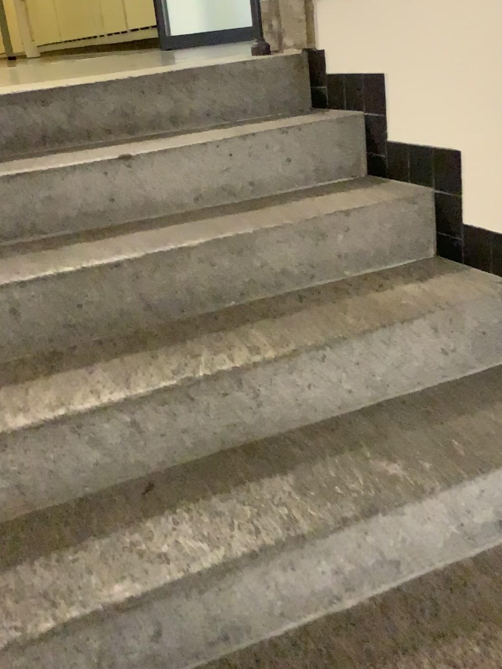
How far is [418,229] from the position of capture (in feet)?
5.81

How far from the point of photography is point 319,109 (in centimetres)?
212

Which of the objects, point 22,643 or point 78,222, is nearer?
point 22,643

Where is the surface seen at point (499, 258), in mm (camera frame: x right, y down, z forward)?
(531, -163, 1603)

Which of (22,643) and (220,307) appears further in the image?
(220,307)

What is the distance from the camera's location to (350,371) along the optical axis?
145 cm

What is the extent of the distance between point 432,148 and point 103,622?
1.23 meters

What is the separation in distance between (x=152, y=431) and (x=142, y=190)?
0.69 meters

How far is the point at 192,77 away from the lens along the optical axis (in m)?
2.06

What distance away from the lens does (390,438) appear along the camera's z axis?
1.37 m

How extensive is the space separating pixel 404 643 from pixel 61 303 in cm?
88

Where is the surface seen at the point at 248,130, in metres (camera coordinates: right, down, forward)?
(-0.01, -0.52, 1.90)

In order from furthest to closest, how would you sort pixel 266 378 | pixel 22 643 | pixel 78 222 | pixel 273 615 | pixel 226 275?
1. pixel 78 222
2. pixel 226 275
3. pixel 266 378
4. pixel 273 615
5. pixel 22 643

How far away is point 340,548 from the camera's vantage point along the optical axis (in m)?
1.18

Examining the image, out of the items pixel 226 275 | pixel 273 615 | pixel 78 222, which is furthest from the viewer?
pixel 78 222

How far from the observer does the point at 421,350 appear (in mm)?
1499

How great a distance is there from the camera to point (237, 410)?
1384 mm

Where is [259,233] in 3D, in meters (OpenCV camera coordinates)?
(0.02, -0.22, 1.63)

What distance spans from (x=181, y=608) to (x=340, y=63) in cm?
148

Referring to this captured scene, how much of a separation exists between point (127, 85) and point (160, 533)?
131 centimetres

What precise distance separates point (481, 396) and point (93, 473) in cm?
76

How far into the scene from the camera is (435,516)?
49.0 inches
